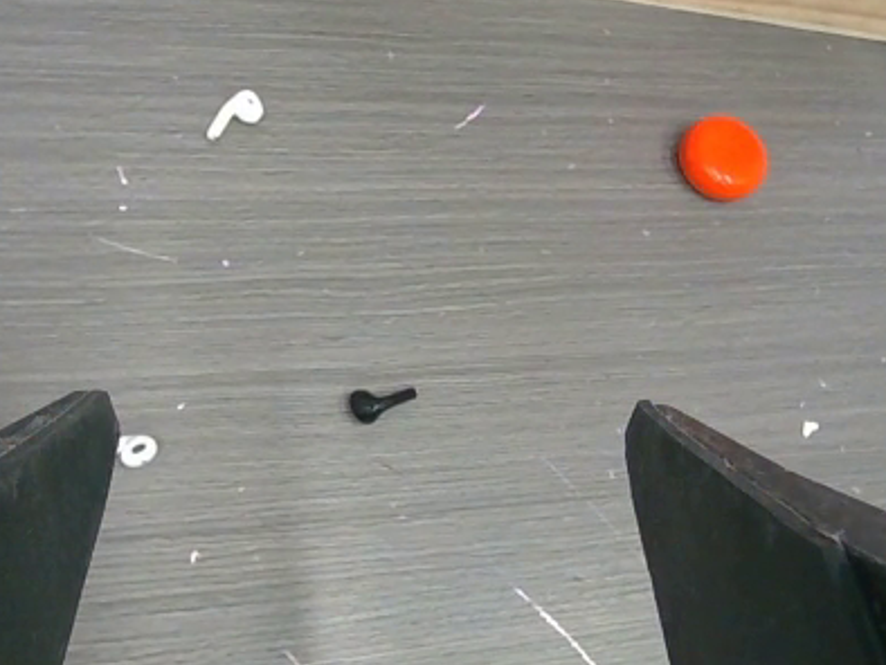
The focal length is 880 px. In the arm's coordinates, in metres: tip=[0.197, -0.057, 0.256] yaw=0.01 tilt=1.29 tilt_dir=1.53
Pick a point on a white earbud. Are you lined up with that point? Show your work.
White earbud: at (241, 106)
Spot straight below the gripper: (255, 577)
Error right in the picture ≈ -0.023 m
Error up in the picture ≈ 0.228 m
Picture right, in the arm's axes = (cos(yaw), sin(yaw)) = (cos(0.01), sin(0.01)) = (1.000, 0.010)
Picture up, in the arm's axes = (-sin(yaw), cos(yaw)) = (-0.010, 1.000)
Move = error right · picture right + error up · picture up = -0.023 · (1.000, 0.010) + 0.228 · (-0.010, 1.000) = (-0.025, 0.228) m
New position = tip + move = (0.197, -0.057) + (-0.025, 0.228) = (0.172, 0.171) m
Length of the move = √((-0.025)² + 0.228²) = 0.229 m
Lined up (within 0.02 m)? 0.229 ≥ 0.02, so no
